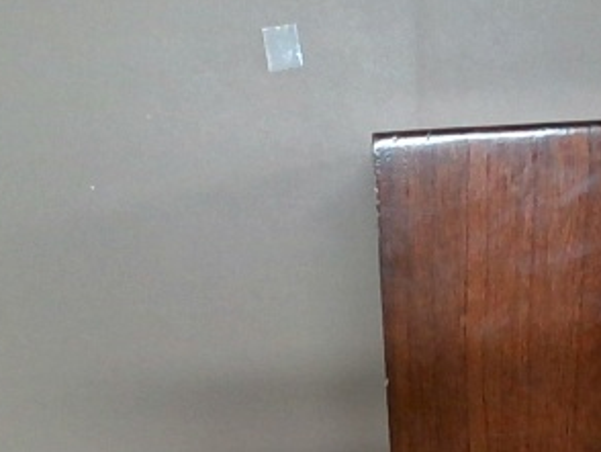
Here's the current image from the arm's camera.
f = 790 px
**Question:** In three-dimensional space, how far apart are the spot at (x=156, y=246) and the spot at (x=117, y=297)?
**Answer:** About 48 mm.

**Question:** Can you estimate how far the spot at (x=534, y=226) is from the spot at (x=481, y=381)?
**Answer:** About 75 mm.

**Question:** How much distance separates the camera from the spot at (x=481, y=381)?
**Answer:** About 356 mm.

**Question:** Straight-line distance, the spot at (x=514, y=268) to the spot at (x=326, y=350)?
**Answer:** About 244 mm.

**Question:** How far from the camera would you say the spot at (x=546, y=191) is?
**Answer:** About 350 mm.

